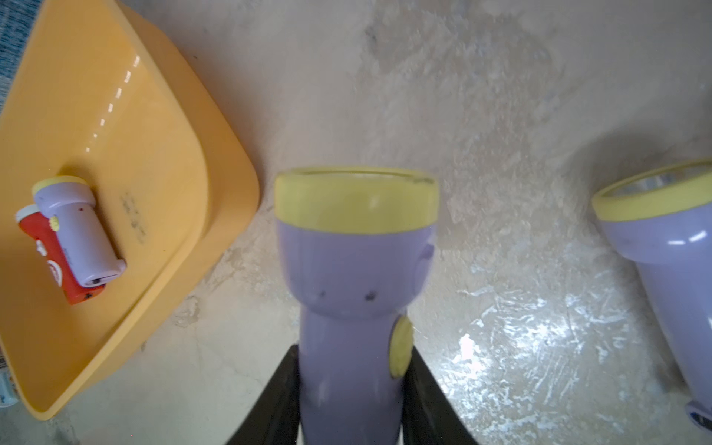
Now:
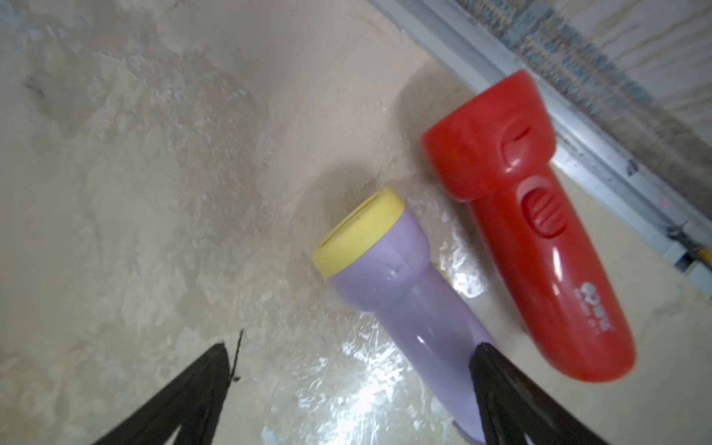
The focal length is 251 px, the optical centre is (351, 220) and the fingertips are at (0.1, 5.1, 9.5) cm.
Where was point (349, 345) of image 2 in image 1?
[573, 297]
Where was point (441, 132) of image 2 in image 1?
out of view
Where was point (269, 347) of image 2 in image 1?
[493, 273]
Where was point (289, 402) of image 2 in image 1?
[496, 324]
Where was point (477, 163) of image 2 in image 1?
out of view
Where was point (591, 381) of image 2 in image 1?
out of view
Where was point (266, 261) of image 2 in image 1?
[515, 202]
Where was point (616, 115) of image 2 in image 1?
out of view
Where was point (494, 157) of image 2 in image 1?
out of view
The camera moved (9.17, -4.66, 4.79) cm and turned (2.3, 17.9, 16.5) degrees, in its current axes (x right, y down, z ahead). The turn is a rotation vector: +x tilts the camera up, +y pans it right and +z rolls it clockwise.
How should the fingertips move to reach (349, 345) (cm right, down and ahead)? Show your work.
In image 1: (573, 297)
Lens distortion: small
Corrected for the turn = (573, 297) rotated by (-2.3, -17.9, -16.5) degrees = (473, 248)
Shift in x = 473 - 349 = 124 px
Pixels from centre = 473 - 351 = 122 px
Depth = (focal length × move right - pixels from centre × move ahead) / shift = (251 × 9.17 - 122 × 4.79) / 124 = (2301.67 - 584.38) / 124 = 1717.29 / 124 = 13.8 cm
Right of the camera ≈ -0.1 cm
Down from the camera ≈ 6.5 cm
Offset = (right, down, depth) - fingertips = (-0.1, 6.5, 13.8) - (0.1, 5.1, 9.5) = (-0.2, 1.4, 4.3) cm
Between the fingers? no
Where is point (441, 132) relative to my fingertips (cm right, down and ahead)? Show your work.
In image 1: out of view, so can't triangulate
Depth by eye ≈ 9.8 cm
Right of the camera ≈ 3.5 cm
Down from the camera ≈ -3.2 cm
Offset = (right, down, depth) - fingertips = (3.5, -3.2, 9.8) - (0.1, 5.1, 9.5) = (3.4, -8.3, 0.3) cm
Between the fingers? no
